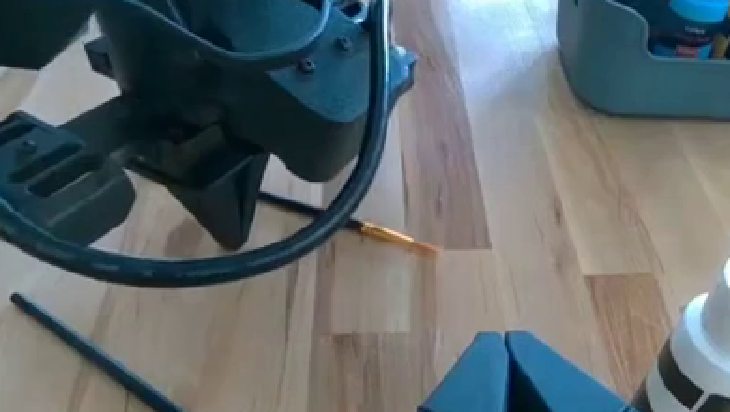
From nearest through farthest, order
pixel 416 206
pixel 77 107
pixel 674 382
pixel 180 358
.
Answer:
1. pixel 674 382
2. pixel 180 358
3. pixel 416 206
4. pixel 77 107

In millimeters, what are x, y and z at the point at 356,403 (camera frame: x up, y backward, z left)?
(-81, -248, 3)

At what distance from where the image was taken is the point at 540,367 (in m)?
0.083

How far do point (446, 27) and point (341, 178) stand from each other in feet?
0.629

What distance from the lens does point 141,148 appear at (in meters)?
0.223

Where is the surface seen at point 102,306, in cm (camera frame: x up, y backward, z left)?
(-4.5, -28.8, 11.6)

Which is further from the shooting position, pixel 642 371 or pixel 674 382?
pixel 642 371

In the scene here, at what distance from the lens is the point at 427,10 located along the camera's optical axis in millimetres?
492

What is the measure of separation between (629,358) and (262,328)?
0.543 feet

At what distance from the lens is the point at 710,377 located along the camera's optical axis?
17.4 centimetres

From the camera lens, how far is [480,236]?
31.3cm

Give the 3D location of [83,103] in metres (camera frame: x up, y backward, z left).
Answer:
(0.060, -0.400, 0.167)

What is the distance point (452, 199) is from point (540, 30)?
0.209 metres

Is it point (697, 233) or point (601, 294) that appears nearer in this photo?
point (601, 294)

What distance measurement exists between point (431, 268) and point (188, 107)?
135 mm

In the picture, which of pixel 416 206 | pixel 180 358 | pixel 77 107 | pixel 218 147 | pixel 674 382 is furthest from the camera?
pixel 77 107

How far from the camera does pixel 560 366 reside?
84 millimetres

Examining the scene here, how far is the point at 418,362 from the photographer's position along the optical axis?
260 mm

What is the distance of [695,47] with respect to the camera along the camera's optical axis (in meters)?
0.355

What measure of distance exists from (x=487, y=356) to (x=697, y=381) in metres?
0.130

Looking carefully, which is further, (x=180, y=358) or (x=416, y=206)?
(x=416, y=206)

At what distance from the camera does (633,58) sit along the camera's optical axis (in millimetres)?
346

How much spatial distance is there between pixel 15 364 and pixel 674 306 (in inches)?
11.58
